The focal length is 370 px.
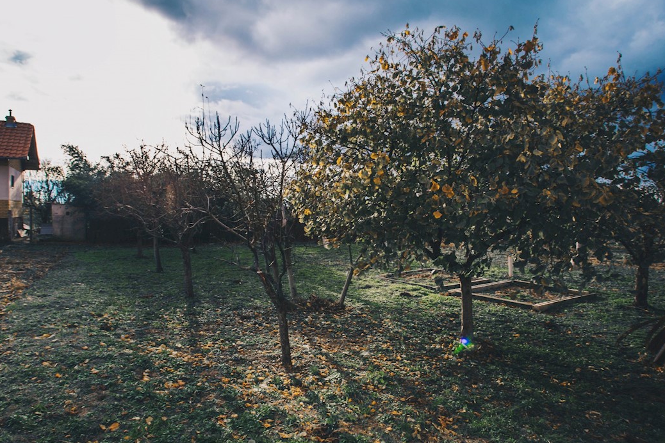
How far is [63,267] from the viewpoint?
47.9 feet

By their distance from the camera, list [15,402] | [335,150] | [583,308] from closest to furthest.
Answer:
1. [15,402]
2. [335,150]
3. [583,308]

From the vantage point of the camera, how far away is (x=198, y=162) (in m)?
7.98

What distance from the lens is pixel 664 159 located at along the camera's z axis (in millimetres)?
4560

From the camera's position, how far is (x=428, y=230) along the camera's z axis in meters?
4.98

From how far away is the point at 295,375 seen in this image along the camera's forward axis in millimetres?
5650

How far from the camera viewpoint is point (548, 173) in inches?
163

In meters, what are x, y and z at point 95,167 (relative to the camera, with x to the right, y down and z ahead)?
(-17.58, -4.03, 27.25)

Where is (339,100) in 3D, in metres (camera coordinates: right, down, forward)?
(0.11, -2.02, 6.16)

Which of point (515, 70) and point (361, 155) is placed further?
point (361, 155)

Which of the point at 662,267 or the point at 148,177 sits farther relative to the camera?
the point at 662,267

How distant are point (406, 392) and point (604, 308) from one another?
7374 millimetres

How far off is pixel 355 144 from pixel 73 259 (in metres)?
16.7

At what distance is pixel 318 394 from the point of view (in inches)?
201

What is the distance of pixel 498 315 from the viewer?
8993 millimetres

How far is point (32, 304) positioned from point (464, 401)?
32.0 ft

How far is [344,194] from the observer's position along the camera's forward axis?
17.7 ft

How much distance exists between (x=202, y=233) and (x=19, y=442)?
73.5 feet

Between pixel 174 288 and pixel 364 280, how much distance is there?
6.52m

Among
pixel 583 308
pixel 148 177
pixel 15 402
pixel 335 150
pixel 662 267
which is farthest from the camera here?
pixel 662 267

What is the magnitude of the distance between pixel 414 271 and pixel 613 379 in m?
9.69

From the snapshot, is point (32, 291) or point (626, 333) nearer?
point (626, 333)

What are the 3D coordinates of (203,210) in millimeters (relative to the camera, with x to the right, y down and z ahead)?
(-1998, -165, 5691)
